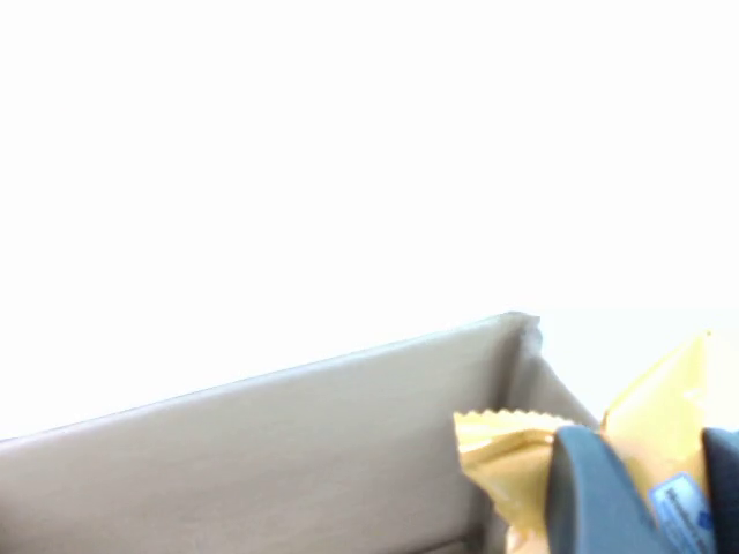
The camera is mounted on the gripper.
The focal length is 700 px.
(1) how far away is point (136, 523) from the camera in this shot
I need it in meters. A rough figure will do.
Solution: 0.35 m
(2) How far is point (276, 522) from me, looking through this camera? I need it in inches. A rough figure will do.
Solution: 16 in
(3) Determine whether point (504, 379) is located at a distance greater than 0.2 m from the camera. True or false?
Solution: true
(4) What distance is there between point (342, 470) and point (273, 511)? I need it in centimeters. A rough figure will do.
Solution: 4 cm
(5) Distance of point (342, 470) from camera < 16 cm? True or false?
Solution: false
